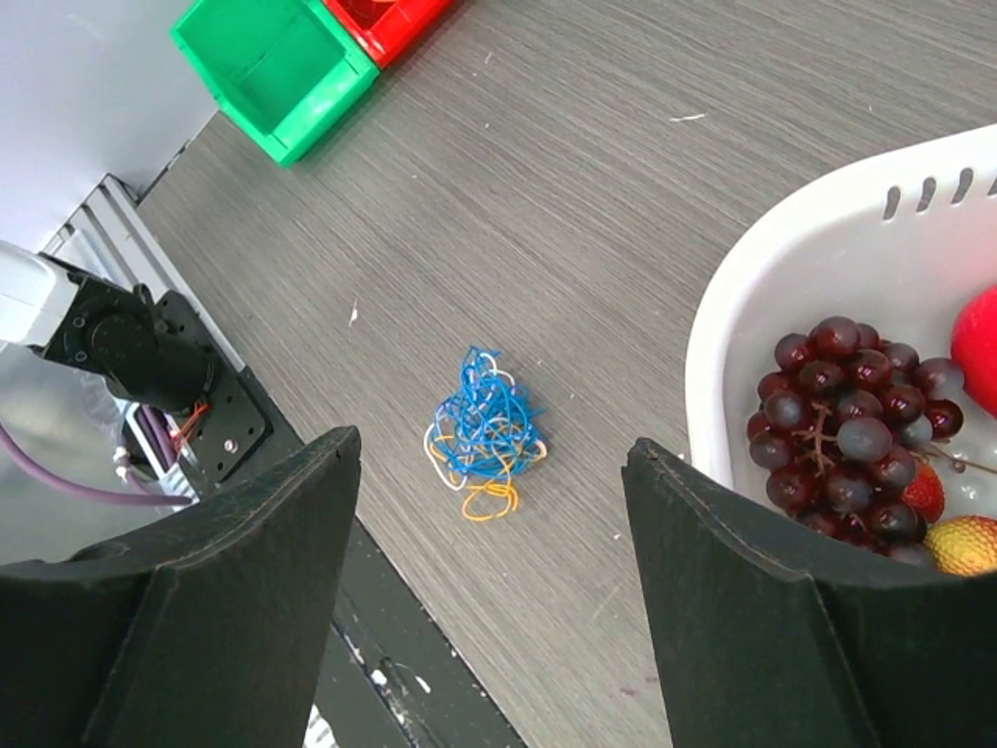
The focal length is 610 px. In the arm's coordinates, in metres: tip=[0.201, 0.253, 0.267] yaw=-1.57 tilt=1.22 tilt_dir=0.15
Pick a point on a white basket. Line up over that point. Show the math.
White basket: at (884, 242)
Spot straight below the gripper: (652, 523)
Offset right in the image: about 0.122 m
Offset up in the image: about 0.103 m
Image right, in the arm's axes = (cos(yaw), sin(yaw)) = (cos(-1.57), sin(-1.57)) = (0.001, -1.000)
Image up, in the arm's axes = (-sin(yaw), cos(yaw)) = (1.000, 0.001)
Move = offset right * image right + offset up * image up = 0.122 * (0.001, -1.000) + 0.103 * (1.000, 0.001) = (0.103, -0.122) m
New position = tip + move = (0.201, 0.253) + (0.103, -0.122) = (0.304, 0.131) m
Distance to move = sqrt(0.103^2 + (-0.122)^2) = 0.160 m
Already lined up (within 0.02 m)? 0.160 >= 0.02, so no
